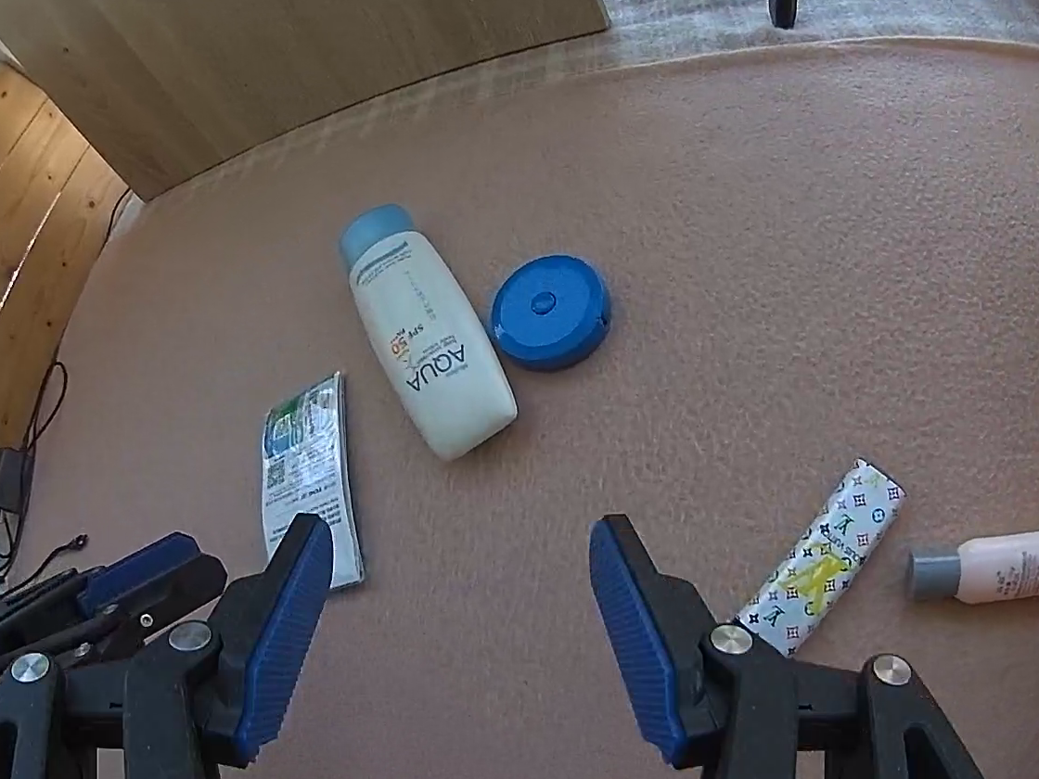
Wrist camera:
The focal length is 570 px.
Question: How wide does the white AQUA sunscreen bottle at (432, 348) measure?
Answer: 1.8 inches

